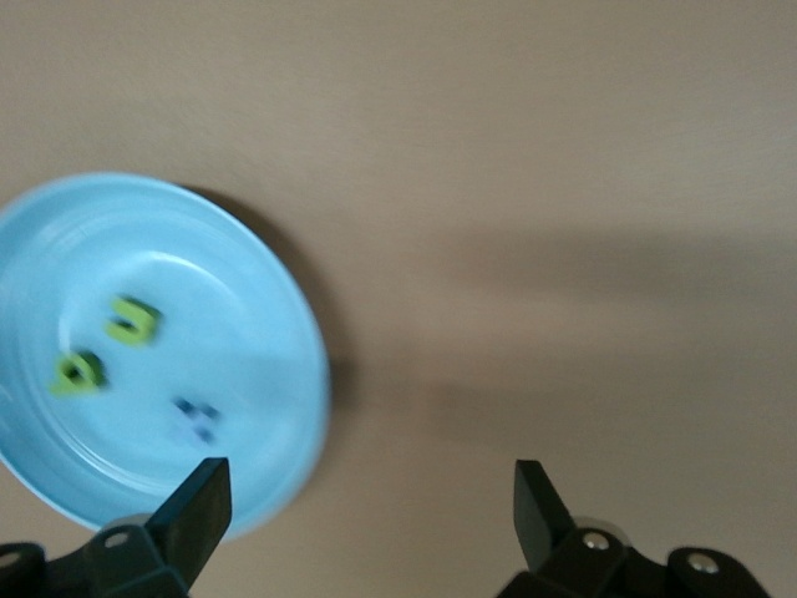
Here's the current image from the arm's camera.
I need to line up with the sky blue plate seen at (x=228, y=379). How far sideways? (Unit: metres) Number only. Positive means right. -0.085
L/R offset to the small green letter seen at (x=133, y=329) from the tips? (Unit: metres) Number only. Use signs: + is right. -0.134
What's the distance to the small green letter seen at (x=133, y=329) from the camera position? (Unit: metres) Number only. 0.258
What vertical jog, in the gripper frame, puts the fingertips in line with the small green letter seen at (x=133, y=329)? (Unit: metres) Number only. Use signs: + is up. 0.040
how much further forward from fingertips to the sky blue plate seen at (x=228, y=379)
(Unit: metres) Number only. 0.100
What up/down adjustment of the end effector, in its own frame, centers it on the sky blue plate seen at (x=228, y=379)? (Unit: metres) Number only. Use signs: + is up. 0.013
